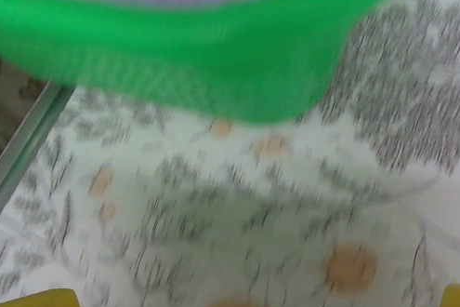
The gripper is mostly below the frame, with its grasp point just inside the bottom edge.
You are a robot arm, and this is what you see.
Input: how should u move the fingers to reach the basket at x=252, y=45 (side, height, depth)
(in millimetres) Roughly is fine. Leave out the unit. Count right and down and forward as positive.
Output: -2, -61, 18
